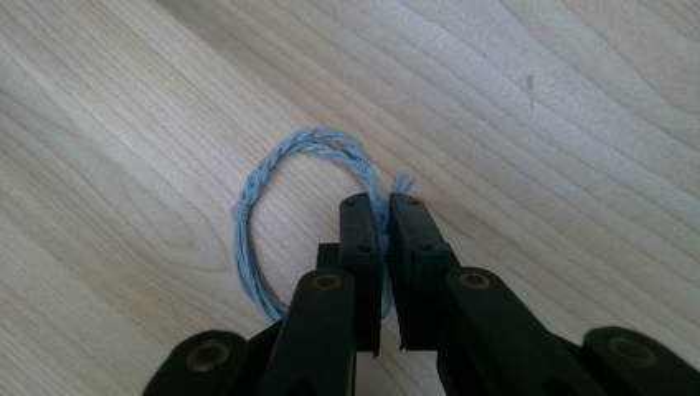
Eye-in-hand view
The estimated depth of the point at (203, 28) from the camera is 11.2 cm.
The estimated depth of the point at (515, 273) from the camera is 11.0 cm.
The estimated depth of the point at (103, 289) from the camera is 11.9 cm.
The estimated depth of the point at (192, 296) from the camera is 11.7 cm.
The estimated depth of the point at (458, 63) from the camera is 10.8 cm.
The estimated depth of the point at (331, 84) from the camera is 11.1 cm.
